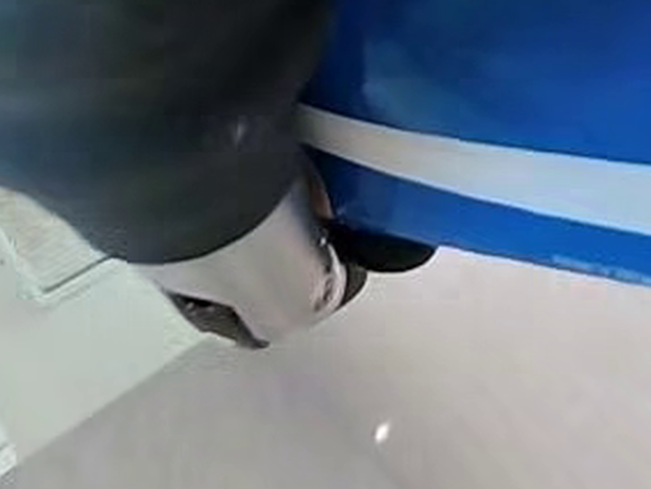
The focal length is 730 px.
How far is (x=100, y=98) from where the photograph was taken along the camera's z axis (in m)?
0.083

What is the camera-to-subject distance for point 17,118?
0.086 m

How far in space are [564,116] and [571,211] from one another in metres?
0.013

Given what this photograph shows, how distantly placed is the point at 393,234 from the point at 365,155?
1.5cm

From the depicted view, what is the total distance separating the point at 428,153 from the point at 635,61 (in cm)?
3.0

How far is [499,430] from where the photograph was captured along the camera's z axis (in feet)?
3.890

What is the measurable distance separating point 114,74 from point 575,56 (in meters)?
0.055

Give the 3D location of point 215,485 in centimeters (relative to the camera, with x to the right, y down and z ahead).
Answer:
(-23.8, 53.7, 169.1)

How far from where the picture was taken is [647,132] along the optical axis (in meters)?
0.080

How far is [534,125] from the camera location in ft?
0.298

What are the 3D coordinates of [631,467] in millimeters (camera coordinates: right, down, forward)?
(410, 300, 942)

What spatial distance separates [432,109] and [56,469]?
186.8cm

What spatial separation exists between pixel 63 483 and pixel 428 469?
83.0 cm

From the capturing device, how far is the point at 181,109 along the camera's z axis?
86 millimetres

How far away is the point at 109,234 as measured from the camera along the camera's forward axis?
0.104 metres

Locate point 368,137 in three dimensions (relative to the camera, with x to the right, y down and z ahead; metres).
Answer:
(0.006, -0.016, 0.105)

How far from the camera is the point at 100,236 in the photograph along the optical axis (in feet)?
0.348

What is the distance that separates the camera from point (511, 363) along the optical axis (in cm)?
106.7
